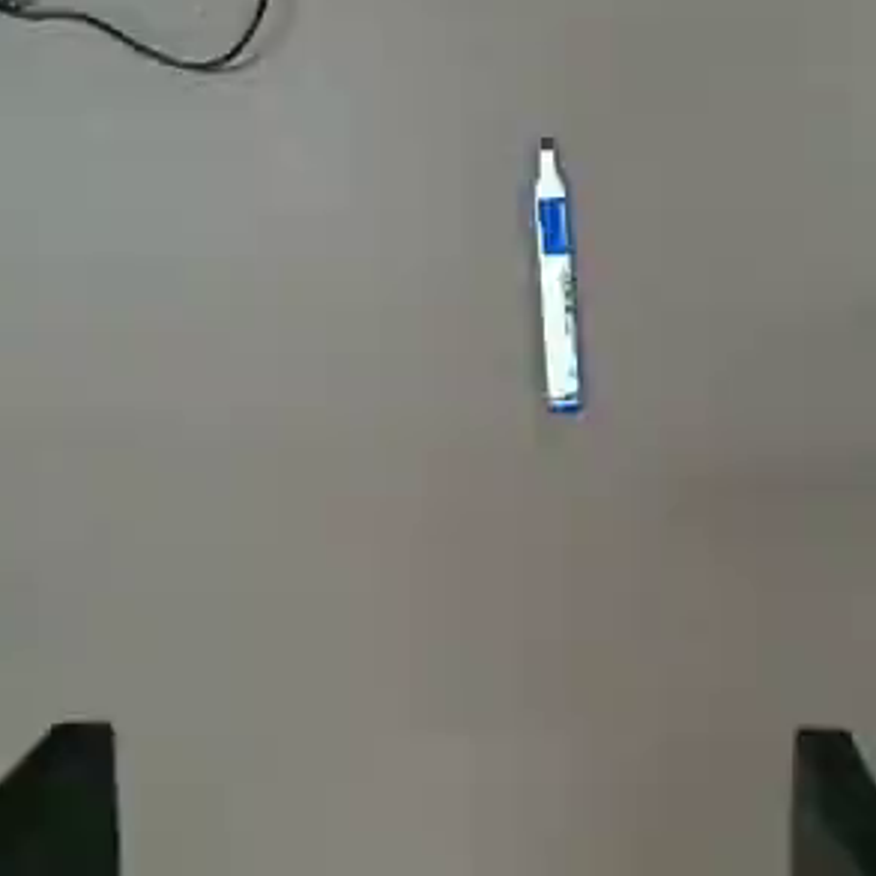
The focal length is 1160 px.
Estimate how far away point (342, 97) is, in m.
0.581
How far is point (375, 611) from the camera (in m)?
0.610
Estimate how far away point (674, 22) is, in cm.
56.9
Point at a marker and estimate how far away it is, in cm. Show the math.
Location: (554, 201)
Opposite edges: (548, 139), (565, 413)
Span in pixels = √((565 - 548)² + (413 - 139)²) = 275 px
True span ≈ 13.8 cm
Depth = focal length · true span / span in pixels = 1160 · 13.8 / 275 = 58.2 cm
